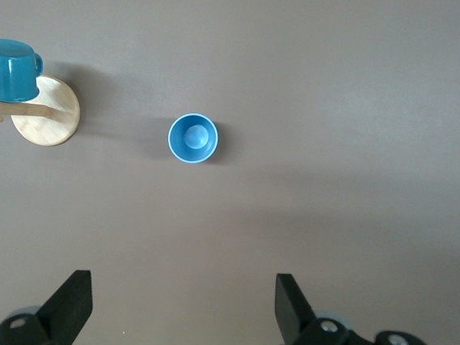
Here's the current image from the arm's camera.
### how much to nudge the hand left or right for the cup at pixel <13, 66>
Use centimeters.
25.8 centimeters to the left

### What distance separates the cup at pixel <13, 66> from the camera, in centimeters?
43.7 centimeters

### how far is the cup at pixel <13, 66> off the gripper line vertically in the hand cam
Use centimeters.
18.8 centimeters up

